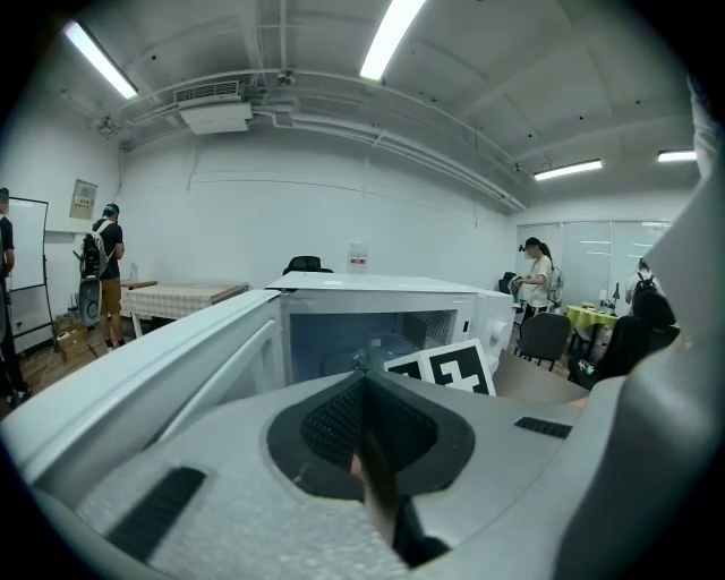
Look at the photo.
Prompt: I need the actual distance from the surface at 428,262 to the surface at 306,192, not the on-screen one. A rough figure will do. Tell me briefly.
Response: 7 feet

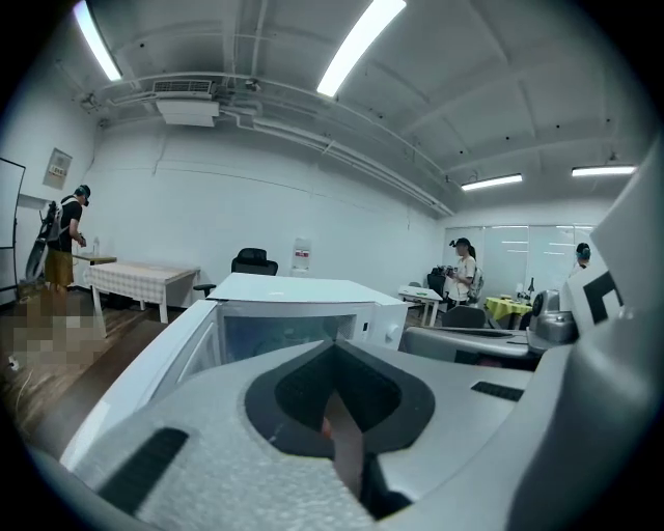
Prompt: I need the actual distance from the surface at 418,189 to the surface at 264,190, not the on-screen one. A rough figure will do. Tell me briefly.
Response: 9 feet

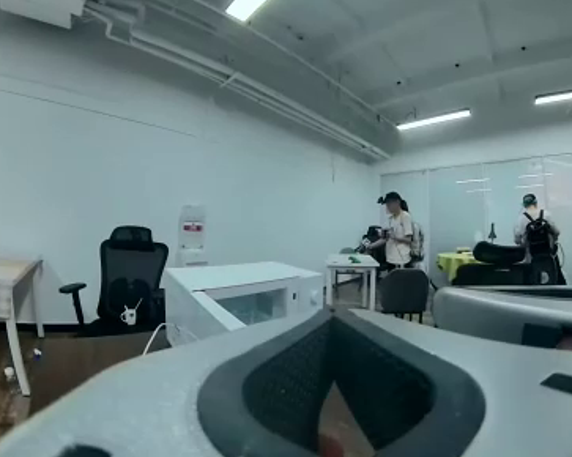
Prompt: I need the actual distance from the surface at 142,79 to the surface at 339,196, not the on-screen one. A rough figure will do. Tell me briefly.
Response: 11 feet

